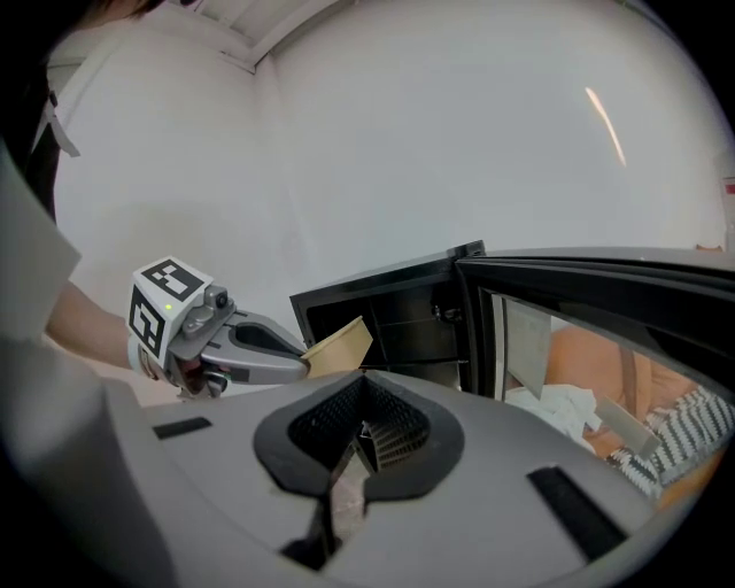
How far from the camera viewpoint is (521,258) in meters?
0.107

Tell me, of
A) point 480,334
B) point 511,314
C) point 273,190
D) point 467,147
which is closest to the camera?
point 511,314

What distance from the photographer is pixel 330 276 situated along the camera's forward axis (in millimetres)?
739

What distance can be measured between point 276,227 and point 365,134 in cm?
58.4

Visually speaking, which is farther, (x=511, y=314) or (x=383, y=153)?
(x=383, y=153)

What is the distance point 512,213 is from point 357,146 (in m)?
0.616

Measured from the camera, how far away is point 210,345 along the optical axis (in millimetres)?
126

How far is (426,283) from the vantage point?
0.270m

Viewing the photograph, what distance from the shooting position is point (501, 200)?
17.70 inches

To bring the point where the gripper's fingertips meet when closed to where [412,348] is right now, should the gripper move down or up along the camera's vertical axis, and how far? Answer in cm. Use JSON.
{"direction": "down", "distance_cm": 13.5}

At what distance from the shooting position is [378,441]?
8.8cm

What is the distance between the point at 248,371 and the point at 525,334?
278mm

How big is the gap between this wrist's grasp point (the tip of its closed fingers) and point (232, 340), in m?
0.133

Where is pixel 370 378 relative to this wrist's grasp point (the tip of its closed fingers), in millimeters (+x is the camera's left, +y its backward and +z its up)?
(-8, 9, 1)

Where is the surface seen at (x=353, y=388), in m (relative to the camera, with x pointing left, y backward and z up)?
(0.009, -0.092, -0.056)

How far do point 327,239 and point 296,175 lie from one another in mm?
355

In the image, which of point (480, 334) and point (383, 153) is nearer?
point (480, 334)

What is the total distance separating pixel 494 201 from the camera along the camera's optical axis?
18.10 inches

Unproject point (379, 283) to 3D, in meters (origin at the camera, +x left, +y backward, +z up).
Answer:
(-0.020, -0.300, 0.014)

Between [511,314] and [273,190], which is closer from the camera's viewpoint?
[511,314]

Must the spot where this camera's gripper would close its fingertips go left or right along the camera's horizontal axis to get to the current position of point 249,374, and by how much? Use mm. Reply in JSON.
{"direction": "left", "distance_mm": 103}

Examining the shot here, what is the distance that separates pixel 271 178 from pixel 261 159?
0.151 m

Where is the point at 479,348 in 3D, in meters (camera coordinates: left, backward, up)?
(-0.153, -0.209, -0.079)

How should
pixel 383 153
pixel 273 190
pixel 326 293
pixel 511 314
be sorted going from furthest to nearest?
1. pixel 273 190
2. pixel 383 153
3. pixel 326 293
4. pixel 511 314

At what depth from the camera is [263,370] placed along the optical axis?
0.452 ft

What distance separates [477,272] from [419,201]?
487mm

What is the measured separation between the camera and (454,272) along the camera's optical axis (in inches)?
9.92
